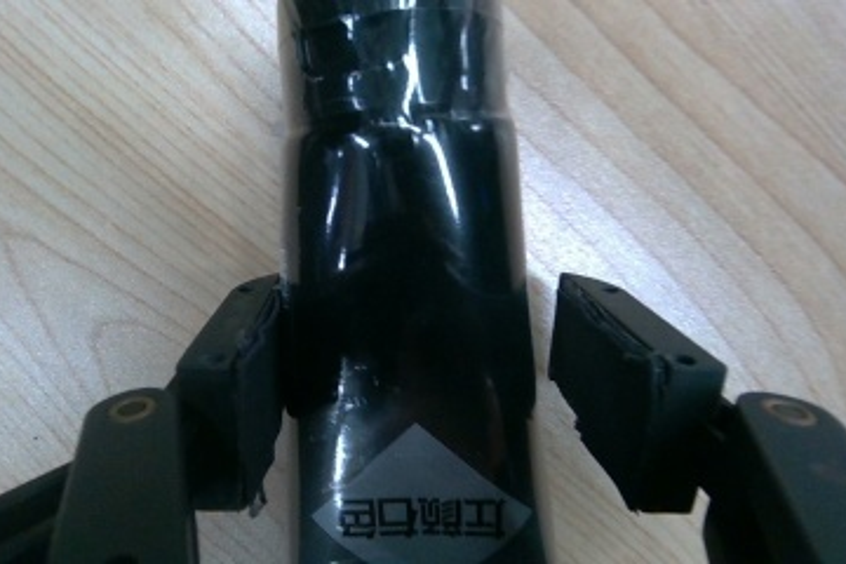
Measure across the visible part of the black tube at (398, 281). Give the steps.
Real span ≈ 3.6 cm
Edge pixels: (285, 288), (524, 275)
Span in the image = √((524 - 285)² + (288 - 275)²) = 239 px
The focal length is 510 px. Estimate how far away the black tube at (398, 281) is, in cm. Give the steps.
Distance = focal length · real span / span in the image = 510 · 3.6 / 239 = 7.7 cm
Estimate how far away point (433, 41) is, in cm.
6.6
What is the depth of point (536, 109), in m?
0.110
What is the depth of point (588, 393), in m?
0.082
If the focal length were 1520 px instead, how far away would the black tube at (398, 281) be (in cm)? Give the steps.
Distance = focal length · real span / span in the image = 1520 · 3.6 / 239 = 22.9 cm
